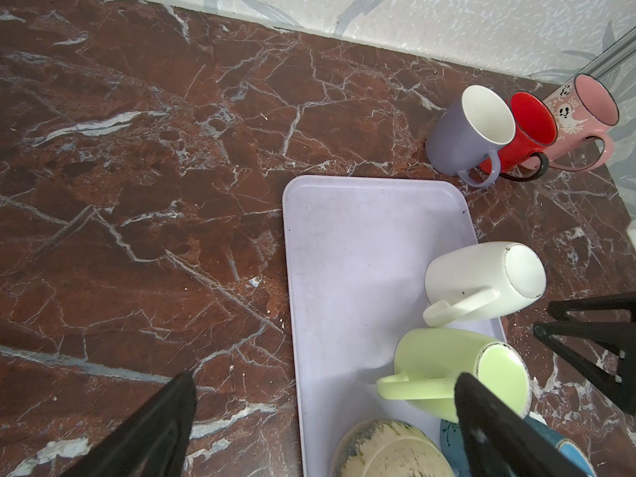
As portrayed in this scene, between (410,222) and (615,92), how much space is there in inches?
25.13

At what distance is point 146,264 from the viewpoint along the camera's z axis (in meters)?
0.267

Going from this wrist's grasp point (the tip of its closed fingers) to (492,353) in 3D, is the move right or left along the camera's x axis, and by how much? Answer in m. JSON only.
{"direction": "right", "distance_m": 0.142}

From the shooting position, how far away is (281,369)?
269 mm

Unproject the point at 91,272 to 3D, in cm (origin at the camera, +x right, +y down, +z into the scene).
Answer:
(-20.7, 2.9, 25.3)

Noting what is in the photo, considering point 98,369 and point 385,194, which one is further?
point 385,194

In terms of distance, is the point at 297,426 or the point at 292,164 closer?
the point at 297,426

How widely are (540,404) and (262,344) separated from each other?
0.361 metres

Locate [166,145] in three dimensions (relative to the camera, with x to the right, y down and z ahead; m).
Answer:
(-0.169, -0.098, 0.308)

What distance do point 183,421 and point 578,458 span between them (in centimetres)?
29.8

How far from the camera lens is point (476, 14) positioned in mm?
465

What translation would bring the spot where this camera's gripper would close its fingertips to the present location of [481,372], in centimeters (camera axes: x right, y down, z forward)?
(12.8, 5.0, 11.5)

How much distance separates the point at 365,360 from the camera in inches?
11.43

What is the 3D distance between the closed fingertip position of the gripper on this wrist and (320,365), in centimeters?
19.6

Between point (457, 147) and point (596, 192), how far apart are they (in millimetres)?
386

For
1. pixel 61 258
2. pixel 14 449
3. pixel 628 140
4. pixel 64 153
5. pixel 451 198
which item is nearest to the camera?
pixel 14 449

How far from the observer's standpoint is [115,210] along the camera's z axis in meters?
0.275

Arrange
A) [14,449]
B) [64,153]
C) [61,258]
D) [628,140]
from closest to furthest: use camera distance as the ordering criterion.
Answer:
[14,449]
[61,258]
[64,153]
[628,140]

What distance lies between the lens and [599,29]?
20.28 inches

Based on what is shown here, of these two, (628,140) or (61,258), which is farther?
(628,140)

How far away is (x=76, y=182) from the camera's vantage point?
273 mm

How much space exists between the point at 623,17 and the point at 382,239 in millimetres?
671

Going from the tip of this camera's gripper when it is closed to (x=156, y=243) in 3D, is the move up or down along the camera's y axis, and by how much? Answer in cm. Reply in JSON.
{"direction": "up", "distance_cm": 4.6}

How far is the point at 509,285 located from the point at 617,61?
68.6cm

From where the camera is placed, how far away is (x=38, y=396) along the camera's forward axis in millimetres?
220

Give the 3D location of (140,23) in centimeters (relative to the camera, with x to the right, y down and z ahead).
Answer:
(-22.4, -25.5, 34.7)

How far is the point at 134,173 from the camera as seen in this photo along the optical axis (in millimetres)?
290
